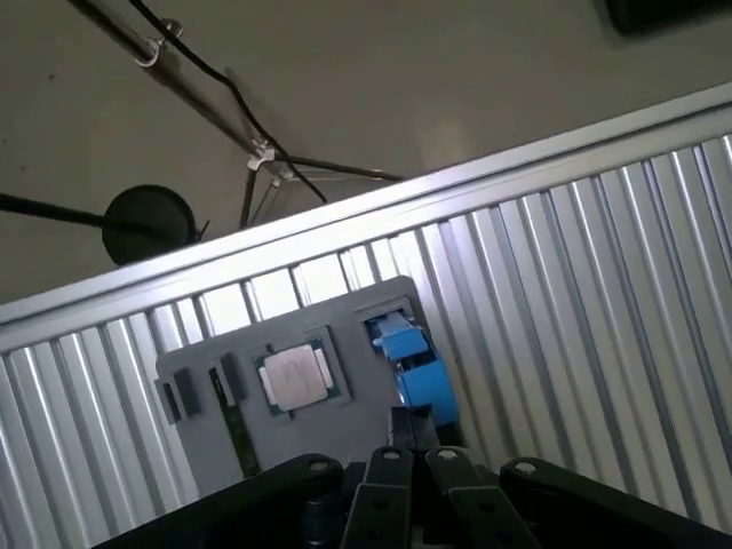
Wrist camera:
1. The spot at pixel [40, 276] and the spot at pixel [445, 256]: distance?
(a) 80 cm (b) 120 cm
(b) 120 cm
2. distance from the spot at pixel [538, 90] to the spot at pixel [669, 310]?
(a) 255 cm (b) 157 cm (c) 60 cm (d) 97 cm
(d) 97 cm
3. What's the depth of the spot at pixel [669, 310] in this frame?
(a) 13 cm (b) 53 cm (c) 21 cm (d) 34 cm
(d) 34 cm
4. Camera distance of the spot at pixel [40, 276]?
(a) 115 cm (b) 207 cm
(a) 115 cm
